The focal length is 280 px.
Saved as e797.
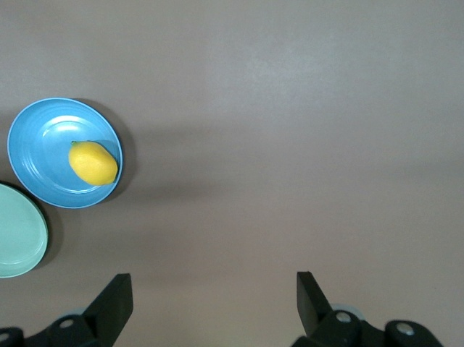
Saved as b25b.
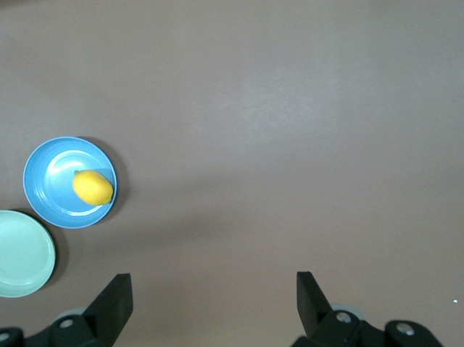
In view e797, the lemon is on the left.
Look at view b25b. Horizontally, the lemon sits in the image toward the left.
